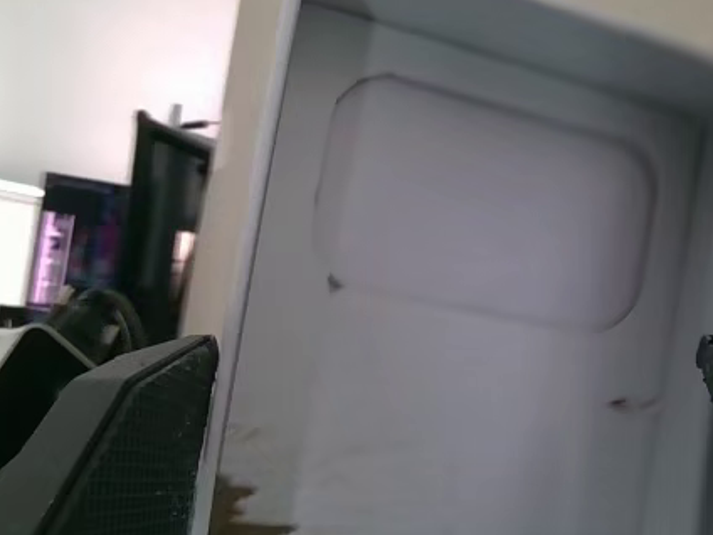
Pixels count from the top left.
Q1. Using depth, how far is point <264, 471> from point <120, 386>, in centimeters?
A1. ~4.9 centimeters

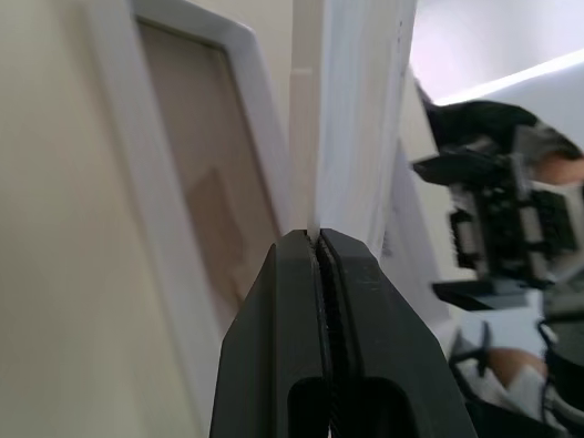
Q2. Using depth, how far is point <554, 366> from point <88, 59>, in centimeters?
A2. ~38.9 centimeters

